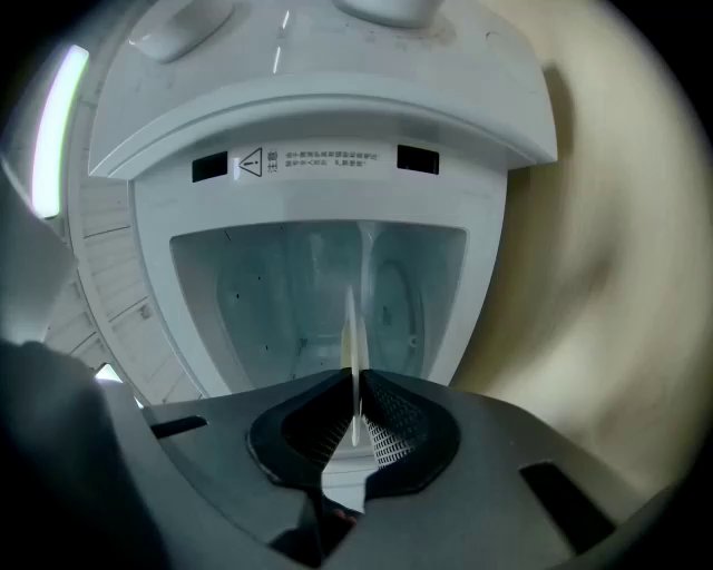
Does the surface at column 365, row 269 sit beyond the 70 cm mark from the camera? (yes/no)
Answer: No
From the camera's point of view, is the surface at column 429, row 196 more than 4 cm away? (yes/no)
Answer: Yes
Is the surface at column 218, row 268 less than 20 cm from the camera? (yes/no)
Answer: Yes
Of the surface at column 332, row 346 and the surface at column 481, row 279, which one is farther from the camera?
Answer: The surface at column 332, row 346
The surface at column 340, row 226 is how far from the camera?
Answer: 31.9 cm
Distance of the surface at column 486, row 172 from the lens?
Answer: 7.2 cm
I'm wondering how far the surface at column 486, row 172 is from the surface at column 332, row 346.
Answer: 40.7 cm
